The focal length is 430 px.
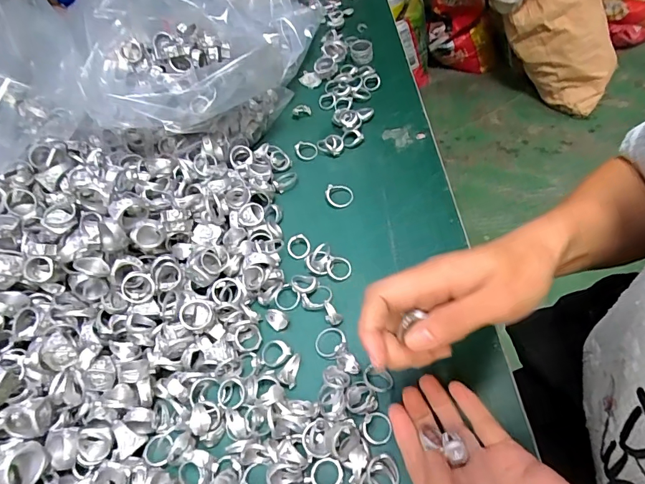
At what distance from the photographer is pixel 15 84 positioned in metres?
0.49

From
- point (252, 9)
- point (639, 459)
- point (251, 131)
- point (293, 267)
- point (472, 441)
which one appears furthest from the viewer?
point (252, 9)

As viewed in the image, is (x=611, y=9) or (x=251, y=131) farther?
(x=611, y=9)

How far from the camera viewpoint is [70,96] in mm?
496

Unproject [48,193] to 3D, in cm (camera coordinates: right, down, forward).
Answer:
(-24.4, -4.4, 40.9)

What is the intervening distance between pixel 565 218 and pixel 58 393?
382 mm

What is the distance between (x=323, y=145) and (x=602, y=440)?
35.6 cm

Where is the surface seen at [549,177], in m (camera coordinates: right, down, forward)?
(0.689, -0.195, 1.263)

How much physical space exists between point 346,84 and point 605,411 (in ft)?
1.37

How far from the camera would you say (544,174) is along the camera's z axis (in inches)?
50.25

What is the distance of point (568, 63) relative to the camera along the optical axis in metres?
1.39

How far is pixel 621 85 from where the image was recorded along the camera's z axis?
1494mm

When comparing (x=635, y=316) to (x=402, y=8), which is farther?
(x=402, y=8)

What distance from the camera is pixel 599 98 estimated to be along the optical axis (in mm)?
1415

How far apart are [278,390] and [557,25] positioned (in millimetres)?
1508

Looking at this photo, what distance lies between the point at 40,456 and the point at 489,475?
28.6 centimetres

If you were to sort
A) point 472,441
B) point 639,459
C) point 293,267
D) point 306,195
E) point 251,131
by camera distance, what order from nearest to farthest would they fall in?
1. point 639,459
2. point 472,441
3. point 293,267
4. point 306,195
5. point 251,131

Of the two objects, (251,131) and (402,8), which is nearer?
(251,131)

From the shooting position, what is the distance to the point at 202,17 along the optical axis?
1.493 ft

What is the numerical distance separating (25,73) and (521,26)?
55.44 inches

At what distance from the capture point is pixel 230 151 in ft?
1.50

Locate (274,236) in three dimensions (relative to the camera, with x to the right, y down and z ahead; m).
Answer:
(-0.042, -0.005, 0.395)

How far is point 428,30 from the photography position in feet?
5.28
